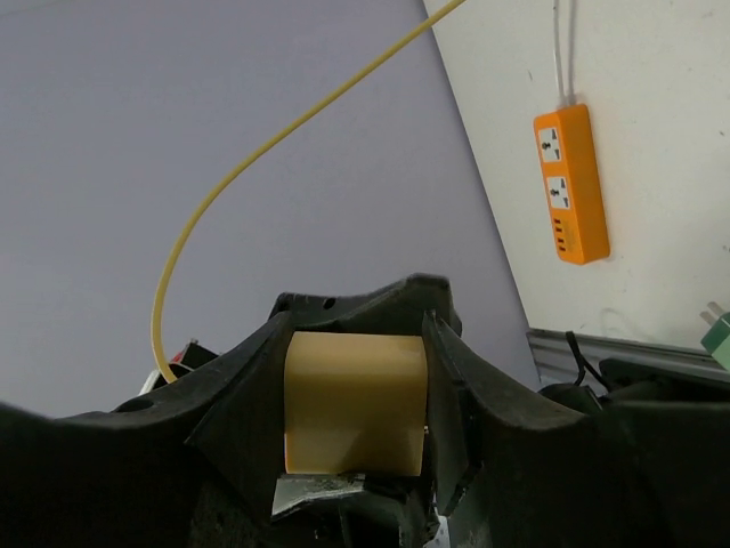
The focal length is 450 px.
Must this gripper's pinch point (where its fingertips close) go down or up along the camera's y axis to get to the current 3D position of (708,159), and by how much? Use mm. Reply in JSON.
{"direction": "up", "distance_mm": 99}

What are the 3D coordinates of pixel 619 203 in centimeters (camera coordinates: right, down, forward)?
(23.4, -6.5, 42.4)

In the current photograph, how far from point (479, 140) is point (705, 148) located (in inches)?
15.30

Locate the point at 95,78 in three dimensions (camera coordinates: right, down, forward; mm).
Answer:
(-434, -300, 689)

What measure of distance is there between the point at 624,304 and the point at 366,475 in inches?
16.77

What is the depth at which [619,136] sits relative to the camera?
39.8 cm

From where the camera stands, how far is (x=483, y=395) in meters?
0.08

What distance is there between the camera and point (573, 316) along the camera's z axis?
1.886 feet

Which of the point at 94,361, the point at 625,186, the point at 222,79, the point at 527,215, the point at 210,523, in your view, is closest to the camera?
the point at 210,523

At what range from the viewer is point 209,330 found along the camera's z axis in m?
0.68

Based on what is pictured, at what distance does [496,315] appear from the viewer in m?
0.72

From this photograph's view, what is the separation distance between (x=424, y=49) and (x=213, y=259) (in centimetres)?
48.6

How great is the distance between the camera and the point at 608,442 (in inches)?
1.35

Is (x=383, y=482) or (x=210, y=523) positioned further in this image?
(x=383, y=482)

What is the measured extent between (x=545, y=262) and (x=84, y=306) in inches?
26.26

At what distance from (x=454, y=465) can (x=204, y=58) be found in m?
0.78

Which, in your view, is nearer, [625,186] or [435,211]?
[625,186]

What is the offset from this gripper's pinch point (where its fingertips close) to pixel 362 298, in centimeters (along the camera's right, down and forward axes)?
(0.0, -0.7, 3.6)

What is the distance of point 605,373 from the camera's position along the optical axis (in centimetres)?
51.0

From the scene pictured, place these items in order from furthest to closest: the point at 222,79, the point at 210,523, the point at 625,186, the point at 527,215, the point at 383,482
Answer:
the point at 222,79 → the point at 527,215 → the point at 625,186 → the point at 383,482 → the point at 210,523

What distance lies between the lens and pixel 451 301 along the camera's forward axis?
0.15 metres

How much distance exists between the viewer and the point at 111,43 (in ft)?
2.28

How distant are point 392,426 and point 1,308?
0.76 metres

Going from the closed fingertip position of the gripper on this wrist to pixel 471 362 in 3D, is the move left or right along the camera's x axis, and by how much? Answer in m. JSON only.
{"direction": "right", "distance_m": 0.027}

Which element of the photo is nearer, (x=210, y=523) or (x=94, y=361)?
(x=210, y=523)

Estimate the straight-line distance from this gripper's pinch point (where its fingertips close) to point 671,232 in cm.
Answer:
34.3

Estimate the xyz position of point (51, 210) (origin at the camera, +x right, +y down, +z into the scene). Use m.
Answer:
(-0.485, -0.092, 0.668)
